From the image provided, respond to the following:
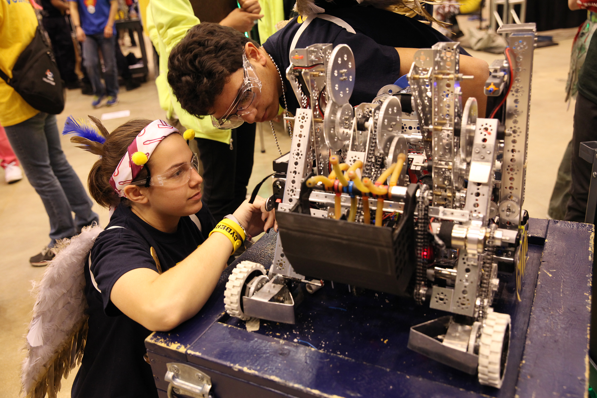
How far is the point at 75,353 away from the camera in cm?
133

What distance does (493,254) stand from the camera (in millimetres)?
1008

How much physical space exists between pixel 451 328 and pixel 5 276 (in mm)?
2794

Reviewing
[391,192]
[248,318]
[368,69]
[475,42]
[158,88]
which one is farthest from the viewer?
[475,42]

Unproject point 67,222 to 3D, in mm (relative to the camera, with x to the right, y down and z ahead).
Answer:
(-1407, 145, 2727)

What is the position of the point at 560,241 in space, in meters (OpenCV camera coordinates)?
(0.73, 0.12, 1.25)

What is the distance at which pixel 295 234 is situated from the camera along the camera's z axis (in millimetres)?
862

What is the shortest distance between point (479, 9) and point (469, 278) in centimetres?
779

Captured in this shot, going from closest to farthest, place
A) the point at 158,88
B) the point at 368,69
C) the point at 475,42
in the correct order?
the point at 368,69
the point at 158,88
the point at 475,42

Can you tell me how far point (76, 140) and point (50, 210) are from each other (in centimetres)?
162

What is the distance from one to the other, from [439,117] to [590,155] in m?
0.86

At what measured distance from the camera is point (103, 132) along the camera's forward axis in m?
1.40

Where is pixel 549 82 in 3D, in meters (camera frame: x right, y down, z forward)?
(2.85, -1.32, 5.08)

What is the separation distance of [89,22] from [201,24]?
4.56 meters

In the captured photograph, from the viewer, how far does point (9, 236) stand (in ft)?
10.5

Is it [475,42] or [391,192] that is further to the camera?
[475,42]

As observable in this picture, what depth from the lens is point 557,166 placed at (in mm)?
3395

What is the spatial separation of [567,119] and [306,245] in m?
4.18

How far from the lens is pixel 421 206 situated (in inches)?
34.2

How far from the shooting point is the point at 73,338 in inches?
51.2

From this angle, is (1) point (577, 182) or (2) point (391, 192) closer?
(2) point (391, 192)

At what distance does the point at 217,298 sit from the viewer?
1.17m
